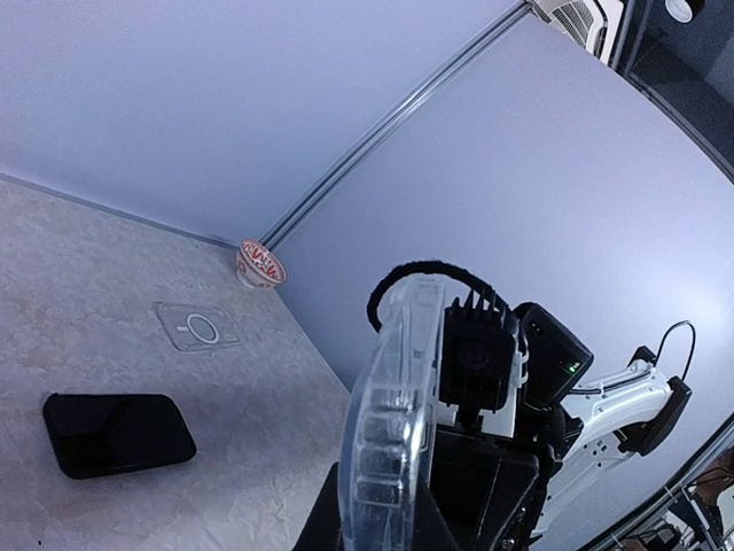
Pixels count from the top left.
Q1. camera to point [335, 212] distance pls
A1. ~94.0cm

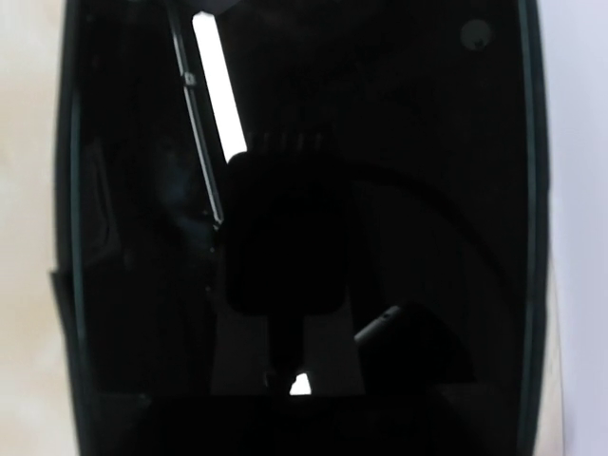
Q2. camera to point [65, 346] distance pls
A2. ~14.2cm

